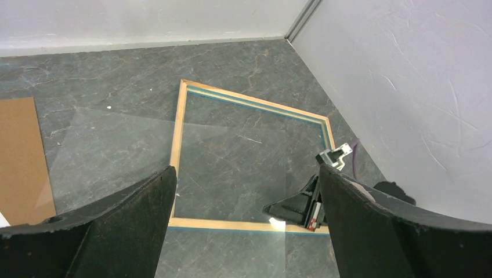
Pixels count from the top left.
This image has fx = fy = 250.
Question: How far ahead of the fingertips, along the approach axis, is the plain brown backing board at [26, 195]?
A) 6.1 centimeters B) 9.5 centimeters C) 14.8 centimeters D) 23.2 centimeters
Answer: B)

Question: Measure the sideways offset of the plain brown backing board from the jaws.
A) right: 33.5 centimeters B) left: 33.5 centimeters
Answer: B)

